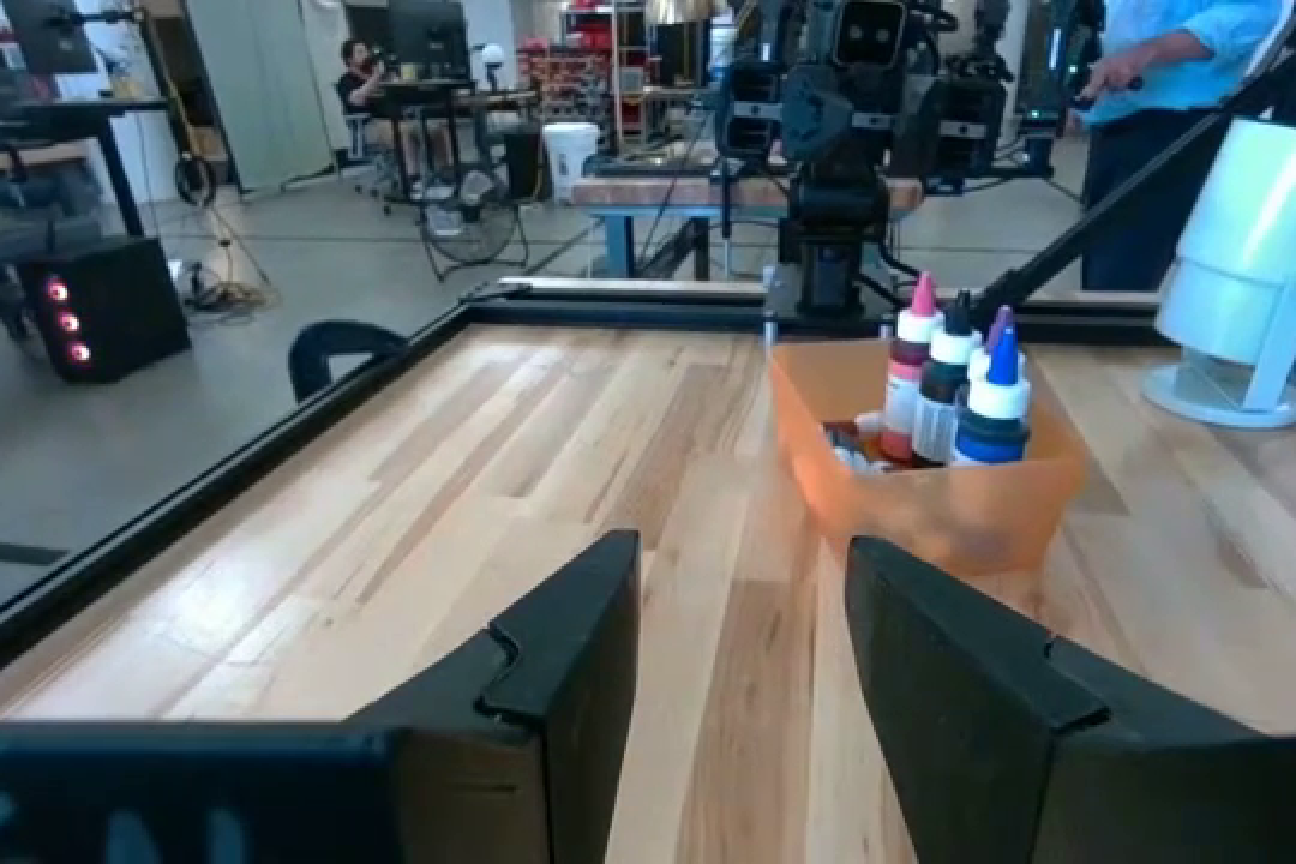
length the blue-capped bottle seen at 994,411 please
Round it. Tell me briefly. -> About 6 cm.
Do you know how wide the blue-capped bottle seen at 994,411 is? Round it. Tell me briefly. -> Somewhere near 3 cm.
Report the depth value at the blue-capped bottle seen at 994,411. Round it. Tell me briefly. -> About 38 cm from the camera.
